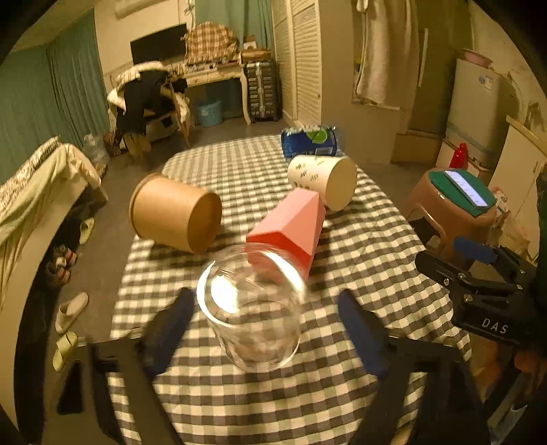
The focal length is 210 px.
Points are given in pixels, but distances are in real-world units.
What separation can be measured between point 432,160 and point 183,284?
2.09m

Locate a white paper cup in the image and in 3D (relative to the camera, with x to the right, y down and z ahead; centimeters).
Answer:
(325, 180), at (6.8, -6.1, 22.7)

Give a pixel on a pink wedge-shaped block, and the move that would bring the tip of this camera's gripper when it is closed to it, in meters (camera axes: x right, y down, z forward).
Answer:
(291,228), offset (0.021, -0.040, 0.042)

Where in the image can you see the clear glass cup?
(253, 308)

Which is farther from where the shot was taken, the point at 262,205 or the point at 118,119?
the point at 118,119

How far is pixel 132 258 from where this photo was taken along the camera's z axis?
0.788 ft

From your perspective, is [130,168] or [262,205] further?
[130,168]

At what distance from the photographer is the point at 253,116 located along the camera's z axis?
2.01m

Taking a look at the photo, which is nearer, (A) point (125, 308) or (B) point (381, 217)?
(A) point (125, 308)

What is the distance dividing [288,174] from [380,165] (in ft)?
4.52

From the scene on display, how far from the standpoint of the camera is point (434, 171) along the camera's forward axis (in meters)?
0.43

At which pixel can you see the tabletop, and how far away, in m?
(359, 246), 0.224 m

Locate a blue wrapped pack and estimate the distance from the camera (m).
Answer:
(309, 140), 0.329 m

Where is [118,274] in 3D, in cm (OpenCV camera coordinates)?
(-70.9, 19.4, 82.5)

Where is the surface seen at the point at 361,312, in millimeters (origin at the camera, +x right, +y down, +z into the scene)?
(43, 35, 84)

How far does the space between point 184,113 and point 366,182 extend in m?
1.71

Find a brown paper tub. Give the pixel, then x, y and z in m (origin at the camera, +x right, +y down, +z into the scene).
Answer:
(174, 214), at (-0.090, -0.020, 0.195)

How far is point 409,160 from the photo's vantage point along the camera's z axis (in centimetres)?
134.8

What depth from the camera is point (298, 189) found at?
235mm

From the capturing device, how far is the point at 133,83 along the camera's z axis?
0.95 m

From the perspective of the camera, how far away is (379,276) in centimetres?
19.5

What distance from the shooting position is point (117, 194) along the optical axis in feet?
4.41

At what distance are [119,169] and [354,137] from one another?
211.7 centimetres
